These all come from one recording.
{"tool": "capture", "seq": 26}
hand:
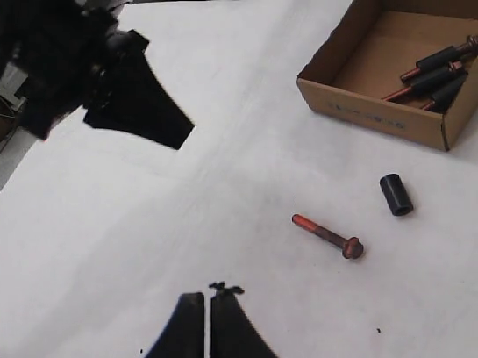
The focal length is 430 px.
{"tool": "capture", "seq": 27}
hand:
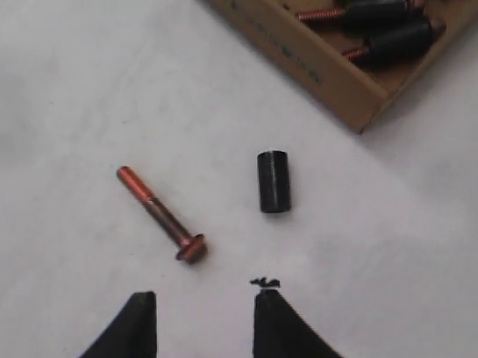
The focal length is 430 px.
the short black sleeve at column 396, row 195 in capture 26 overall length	39mm
